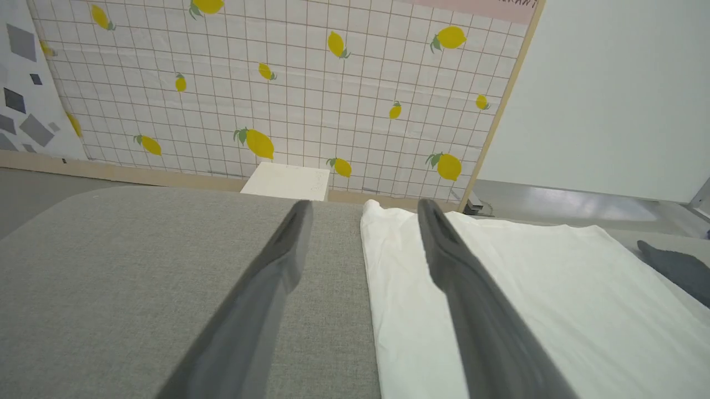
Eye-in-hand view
The lemon-patterned wall seen at [278, 83] sits seventy-four centimetres from the camera.
The Euclidean distance from the white block seen at [285, 181] to the lemon-patterned wall seen at [278, 83] measures twenty-seven centimetres.
The camera is separated from point [487, 188] by one hundred fourteen centimetres.
Of point [450, 145] and point [89, 298], the camera is closer to point [89, 298].
The white block seen at [285, 181] sits eighty centimetres from the camera.
In camera coordinates, point [438, 326] has a depth of twenty-two centimetres.
From the viewpoint of this photo, point [119, 18] is sixty-five centimetres away.
The distance separating point [89, 298] and point [232, 136] is roughly sixty-eight centimetres.
